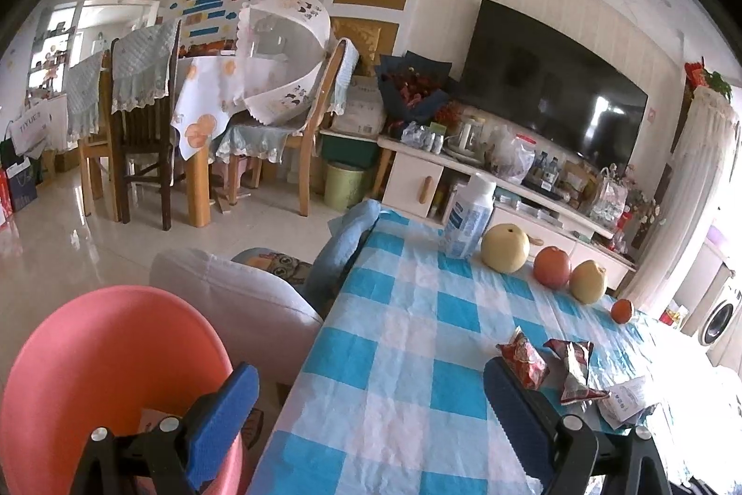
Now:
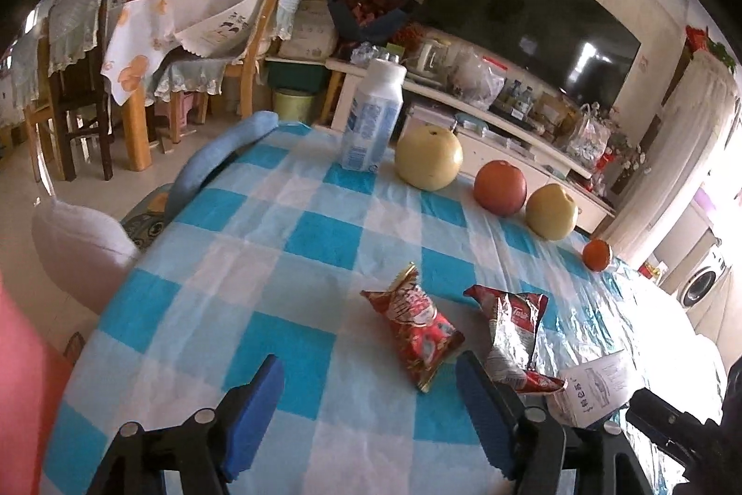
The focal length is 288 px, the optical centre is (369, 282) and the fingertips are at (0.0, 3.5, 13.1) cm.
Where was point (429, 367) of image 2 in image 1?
[536, 387]
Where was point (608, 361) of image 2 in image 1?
[634, 382]
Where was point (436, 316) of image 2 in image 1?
[538, 357]
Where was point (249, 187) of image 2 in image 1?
[392, 270]
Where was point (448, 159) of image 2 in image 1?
[521, 250]
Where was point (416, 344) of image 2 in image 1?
[530, 373]
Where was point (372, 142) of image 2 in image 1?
[470, 238]
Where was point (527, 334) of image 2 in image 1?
[583, 367]
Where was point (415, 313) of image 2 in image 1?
[529, 355]
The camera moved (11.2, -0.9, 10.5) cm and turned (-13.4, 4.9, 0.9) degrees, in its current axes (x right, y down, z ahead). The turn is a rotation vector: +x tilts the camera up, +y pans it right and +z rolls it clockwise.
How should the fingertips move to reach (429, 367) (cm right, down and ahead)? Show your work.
Same point in image 1: (536, 387)
Lens distortion: too large to triangulate
Depth ≈ 16.9 cm
Right of the camera ≈ 3.6 cm
Down from the camera ≈ 5.2 cm
From the fingertips = (right, down, depth) − fingertips = (3.6, 5.2, 16.9) − (0.0, 3.5, 13.1) = (3.6, 1.7, 3.8) cm
Between the fingers? no
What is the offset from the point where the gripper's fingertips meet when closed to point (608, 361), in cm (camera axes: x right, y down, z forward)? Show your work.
Same point in image 1: (634, 382)
Lens distortion: too large to triangulate
Depth ≈ 19.3 cm
Right of the camera ≈ 22.3 cm
Down from the camera ≈ 7.3 cm
From the fingertips = (right, down, depth) − fingertips = (22.3, 7.3, 19.3) − (0.0, 3.5, 13.1) = (22.3, 3.8, 6.2) cm
Between the fingers? no
